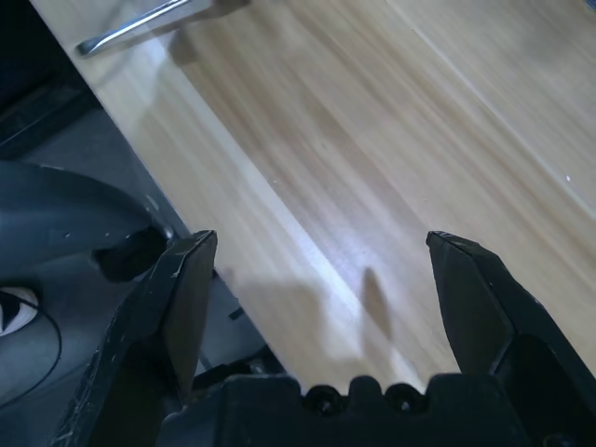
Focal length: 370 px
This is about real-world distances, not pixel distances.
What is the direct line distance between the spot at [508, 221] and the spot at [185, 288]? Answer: 18.8 centimetres
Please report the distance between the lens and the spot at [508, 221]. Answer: 20.8 centimetres
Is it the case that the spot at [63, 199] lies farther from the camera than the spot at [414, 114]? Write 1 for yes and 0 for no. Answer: 1
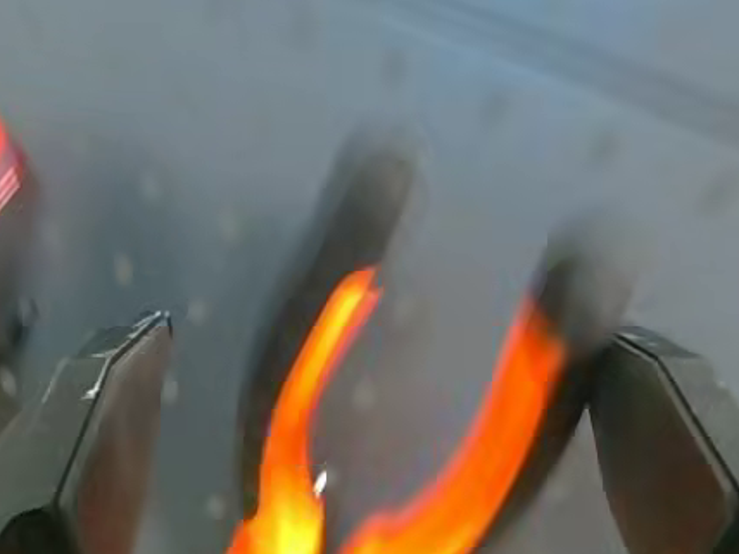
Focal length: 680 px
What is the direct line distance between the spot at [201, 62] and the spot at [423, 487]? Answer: 12.4 centimetres
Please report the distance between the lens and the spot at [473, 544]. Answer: 12.5 centimetres
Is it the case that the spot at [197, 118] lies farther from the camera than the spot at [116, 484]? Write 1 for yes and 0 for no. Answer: 1
